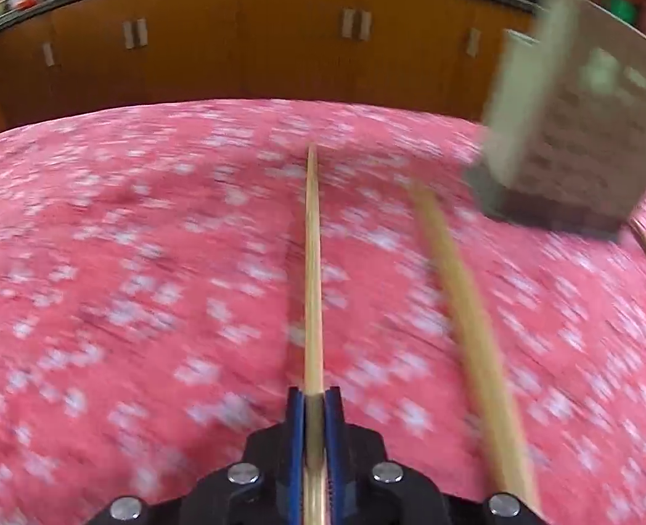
Query: how far past the grey perforated utensil holder at (580, 152) is point (456, 112), depth-wise
Report lengths in centimetres. Format: JSON
Result: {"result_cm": 114.8}
Query: Find which of point (324, 190) and the bamboo chopstick at (312, 276) lies farther from the camera. Format: JSON
Result: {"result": "point (324, 190)"}
Query: Tell me the distance between point (218, 284) and the grey perforated utensil holder at (580, 152). Report lengths in centimetres. Format: JSON
Result: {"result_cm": 20.5}
Query: Is point (275, 520) less than 10 cm away from where the picture was taken? Format: JSON
Result: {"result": true}
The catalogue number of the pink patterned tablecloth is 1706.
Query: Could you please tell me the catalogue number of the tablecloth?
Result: 1706
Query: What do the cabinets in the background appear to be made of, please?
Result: Wood
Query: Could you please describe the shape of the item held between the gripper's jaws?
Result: It is long, thin and straight.
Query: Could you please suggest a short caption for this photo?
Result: Gripper holding a thin stick over a floral cloth
